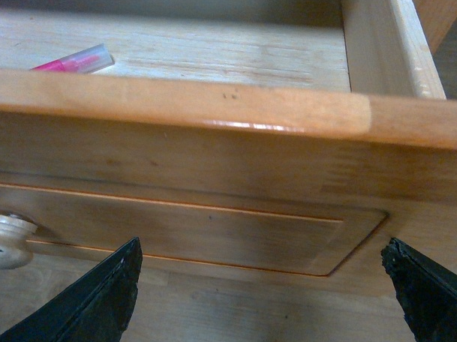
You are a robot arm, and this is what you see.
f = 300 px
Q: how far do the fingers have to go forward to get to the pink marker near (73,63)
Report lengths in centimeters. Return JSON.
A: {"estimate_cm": 16.1}
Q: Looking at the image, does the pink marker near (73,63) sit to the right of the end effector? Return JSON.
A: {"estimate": false}
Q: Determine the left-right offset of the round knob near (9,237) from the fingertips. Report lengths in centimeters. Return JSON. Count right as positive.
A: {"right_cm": -9.8}
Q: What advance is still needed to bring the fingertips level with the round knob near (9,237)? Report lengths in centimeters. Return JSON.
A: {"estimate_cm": 1.4}
